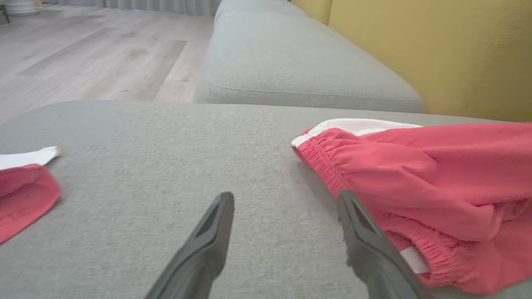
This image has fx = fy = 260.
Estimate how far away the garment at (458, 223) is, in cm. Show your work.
Real size ≈ 12.1 cm
Edge pixels: (457, 286), (461, 124)
Size in pixels = √((461 − 457)² + (286 − 124)²) = 162 px
Distance = focal length × real size ÷ size in pixels = 260 × 12.1 ÷ 162 = 19.4 cm
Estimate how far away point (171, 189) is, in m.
0.224
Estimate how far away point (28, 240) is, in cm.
17.5
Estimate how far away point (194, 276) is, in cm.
7.0
